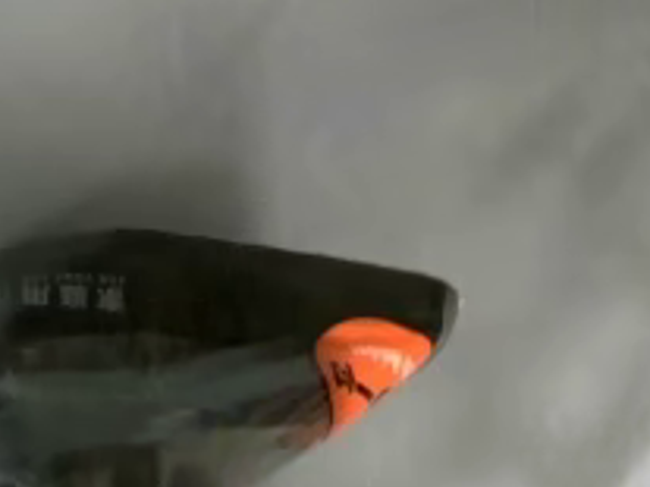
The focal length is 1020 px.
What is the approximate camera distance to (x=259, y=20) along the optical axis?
0.12 metres

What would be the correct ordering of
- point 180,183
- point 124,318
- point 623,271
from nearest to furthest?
point 124,318 → point 180,183 → point 623,271

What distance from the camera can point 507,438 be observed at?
0.15 meters

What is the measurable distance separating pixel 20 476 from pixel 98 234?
0.04m

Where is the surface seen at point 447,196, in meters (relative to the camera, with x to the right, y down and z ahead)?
(0.015, -0.006, 0.139)

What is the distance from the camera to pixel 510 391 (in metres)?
0.15

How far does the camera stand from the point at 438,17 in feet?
0.44

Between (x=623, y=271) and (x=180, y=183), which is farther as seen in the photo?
(x=623, y=271)

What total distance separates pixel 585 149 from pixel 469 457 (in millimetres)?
45

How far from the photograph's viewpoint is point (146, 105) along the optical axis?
0.12 meters

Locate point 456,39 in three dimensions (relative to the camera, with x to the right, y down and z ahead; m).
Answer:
(0.017, -0.027, 0.136)

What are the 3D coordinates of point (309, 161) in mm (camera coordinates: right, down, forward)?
(-2, -10, 129)

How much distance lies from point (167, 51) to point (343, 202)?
3.0 centimetres

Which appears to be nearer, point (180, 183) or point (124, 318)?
point (124, 318)

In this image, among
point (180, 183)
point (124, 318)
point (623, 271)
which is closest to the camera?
point (124, 318)

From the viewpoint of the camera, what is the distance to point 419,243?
0.454 ft

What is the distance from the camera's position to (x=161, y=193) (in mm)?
121

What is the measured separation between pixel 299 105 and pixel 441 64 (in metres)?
0.02

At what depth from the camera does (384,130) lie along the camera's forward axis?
0.13 metres

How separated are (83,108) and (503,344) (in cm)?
6.7

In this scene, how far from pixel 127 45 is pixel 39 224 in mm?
23

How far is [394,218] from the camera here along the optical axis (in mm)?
136
